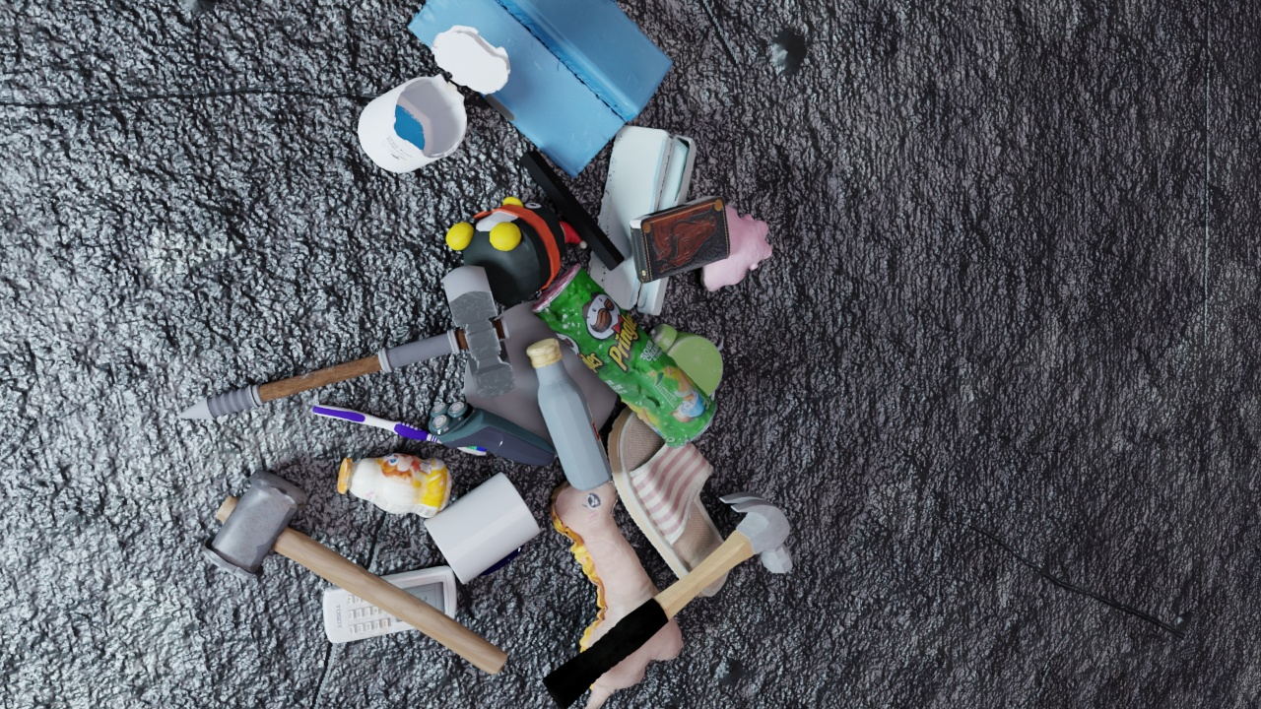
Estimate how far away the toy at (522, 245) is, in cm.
92.7
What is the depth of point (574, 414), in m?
0.94
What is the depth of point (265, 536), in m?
0.89
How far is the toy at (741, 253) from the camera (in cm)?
104.2
